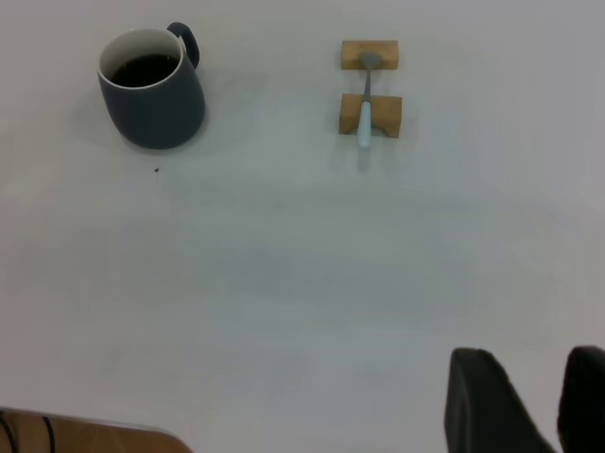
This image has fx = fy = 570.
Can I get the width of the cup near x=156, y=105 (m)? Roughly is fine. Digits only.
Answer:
0.09
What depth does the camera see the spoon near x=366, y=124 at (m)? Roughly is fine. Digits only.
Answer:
0.57
